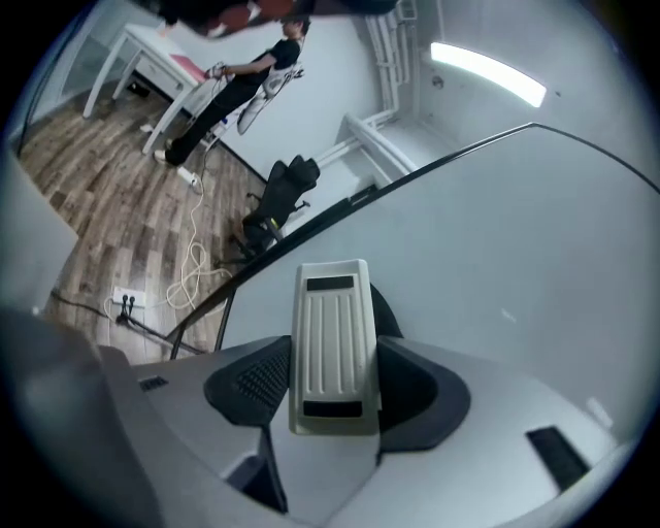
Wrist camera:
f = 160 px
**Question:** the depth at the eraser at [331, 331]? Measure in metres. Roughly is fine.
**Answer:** About 0.09 m.

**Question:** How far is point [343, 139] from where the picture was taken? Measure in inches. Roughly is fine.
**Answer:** About 87 in.

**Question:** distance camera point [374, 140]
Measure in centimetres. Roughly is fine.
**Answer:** About 170 cm.

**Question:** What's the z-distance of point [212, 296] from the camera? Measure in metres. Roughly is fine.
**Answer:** About 0.39 m.

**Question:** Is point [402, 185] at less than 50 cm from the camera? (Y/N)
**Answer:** Y.

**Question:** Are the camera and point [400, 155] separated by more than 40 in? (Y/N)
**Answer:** Y.

